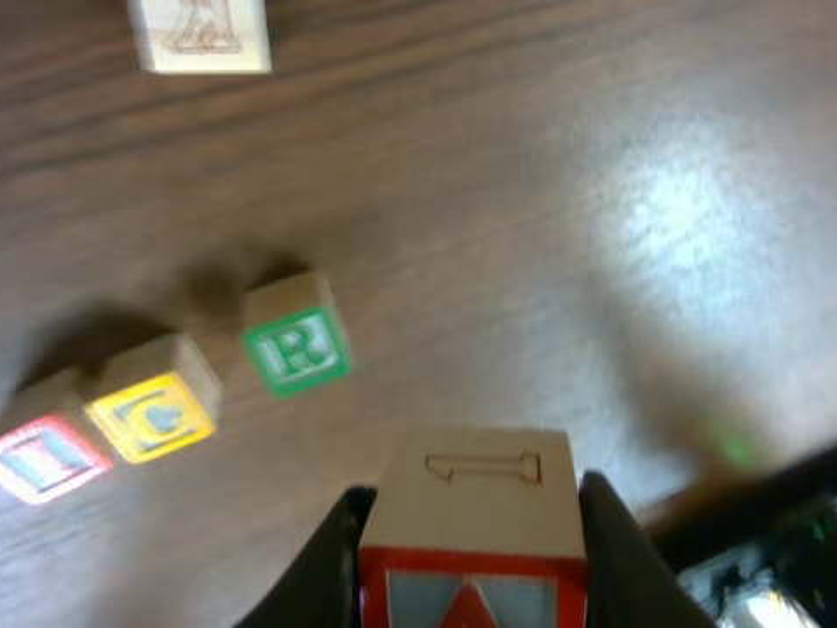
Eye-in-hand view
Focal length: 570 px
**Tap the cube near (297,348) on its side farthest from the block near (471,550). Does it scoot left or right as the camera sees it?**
right

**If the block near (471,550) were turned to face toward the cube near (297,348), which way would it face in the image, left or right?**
left

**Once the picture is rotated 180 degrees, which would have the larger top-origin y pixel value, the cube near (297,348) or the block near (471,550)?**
the cube

